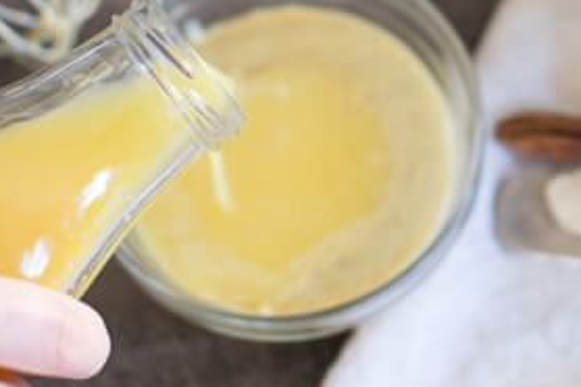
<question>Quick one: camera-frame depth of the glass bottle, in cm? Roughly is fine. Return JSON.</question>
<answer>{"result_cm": 46}</answer>
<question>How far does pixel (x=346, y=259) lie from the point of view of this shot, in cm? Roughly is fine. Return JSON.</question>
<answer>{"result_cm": 55}</answer>
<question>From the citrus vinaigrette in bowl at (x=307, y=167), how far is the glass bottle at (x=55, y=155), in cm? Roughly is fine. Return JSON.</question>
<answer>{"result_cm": 10}</answer>
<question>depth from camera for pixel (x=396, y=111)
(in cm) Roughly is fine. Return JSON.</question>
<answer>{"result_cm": 56}</answer>
